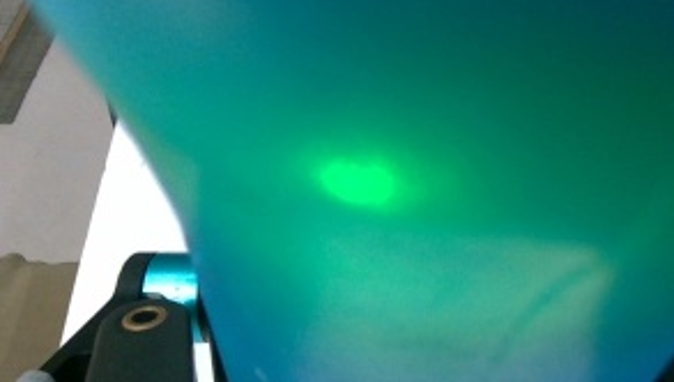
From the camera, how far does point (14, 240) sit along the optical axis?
3.465ft

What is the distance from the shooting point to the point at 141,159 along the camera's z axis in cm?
29.0

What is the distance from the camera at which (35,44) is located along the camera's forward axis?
144.3 centimetres

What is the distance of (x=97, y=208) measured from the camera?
10.70 inches

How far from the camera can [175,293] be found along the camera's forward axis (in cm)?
8.9

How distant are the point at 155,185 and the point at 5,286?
0.190 meters

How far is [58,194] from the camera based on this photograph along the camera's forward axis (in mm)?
1123

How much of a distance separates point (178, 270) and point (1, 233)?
1.199m

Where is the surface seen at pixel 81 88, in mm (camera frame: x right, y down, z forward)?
(-679, -272, 1329)

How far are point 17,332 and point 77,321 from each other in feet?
0.510

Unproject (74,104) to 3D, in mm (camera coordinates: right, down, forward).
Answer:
(-680, -223, 1295)

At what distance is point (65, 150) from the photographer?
1.200m

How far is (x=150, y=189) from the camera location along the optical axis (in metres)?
0.278

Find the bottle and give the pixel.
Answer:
(486, 153)
